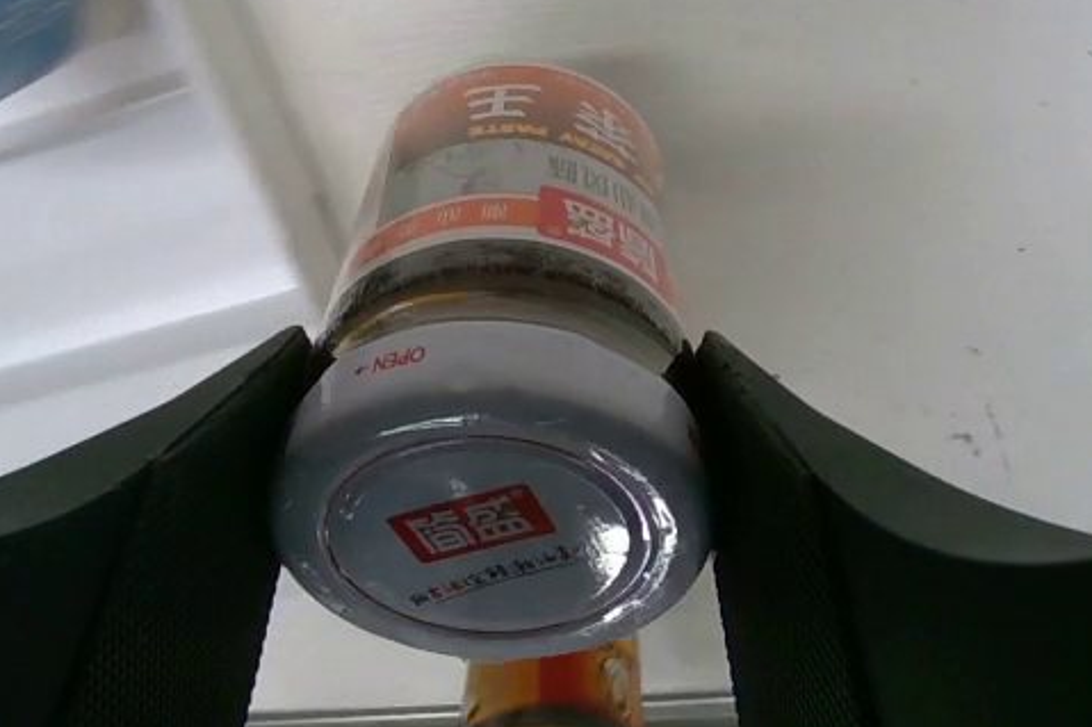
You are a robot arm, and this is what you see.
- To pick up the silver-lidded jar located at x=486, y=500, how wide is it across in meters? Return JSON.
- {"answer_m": 0.051}
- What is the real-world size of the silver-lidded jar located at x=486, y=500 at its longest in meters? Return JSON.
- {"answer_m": 0.105}
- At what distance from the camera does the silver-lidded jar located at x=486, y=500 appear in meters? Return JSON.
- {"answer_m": 0.115}
